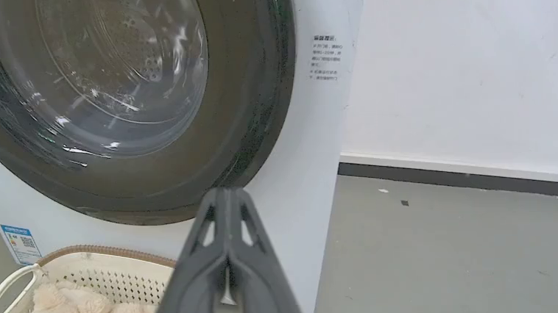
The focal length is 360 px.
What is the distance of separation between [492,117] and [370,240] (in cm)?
42.1

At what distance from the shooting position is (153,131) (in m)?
0.496

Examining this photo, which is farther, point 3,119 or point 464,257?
point 464,257

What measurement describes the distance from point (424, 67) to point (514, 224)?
1.407 feet

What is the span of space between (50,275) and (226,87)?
442 mm

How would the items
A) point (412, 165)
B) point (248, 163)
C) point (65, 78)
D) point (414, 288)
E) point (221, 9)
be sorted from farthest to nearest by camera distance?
1. point (412, 165)
2. point (414, 288)
3. point (65, 78)
4. point (248, 163)
5. point (221, 9)

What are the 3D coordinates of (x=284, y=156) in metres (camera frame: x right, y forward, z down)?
(0.006, 0.459, 0.001)

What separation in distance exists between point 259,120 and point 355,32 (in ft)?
0.420

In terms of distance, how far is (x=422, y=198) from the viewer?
3.262ft

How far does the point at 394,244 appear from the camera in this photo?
0.840m

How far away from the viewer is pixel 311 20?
0.377 meters

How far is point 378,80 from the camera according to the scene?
3.030 feet

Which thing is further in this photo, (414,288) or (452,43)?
(452,43)

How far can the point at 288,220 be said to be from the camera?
512 millimetres

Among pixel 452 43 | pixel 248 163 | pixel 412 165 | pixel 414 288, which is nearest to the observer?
pixel 248 163

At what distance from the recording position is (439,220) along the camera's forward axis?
0.923 meters

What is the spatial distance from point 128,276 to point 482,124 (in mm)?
877

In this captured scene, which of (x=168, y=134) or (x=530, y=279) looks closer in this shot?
(x=168, y=134)

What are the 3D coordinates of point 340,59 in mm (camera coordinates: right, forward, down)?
(62, 393, -100)

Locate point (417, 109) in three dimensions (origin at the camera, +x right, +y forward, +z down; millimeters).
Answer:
(334, 949, -114)

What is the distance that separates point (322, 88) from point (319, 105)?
0.066 ft

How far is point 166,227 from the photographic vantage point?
1.785 feet

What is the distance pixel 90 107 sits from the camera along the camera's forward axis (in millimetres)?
510
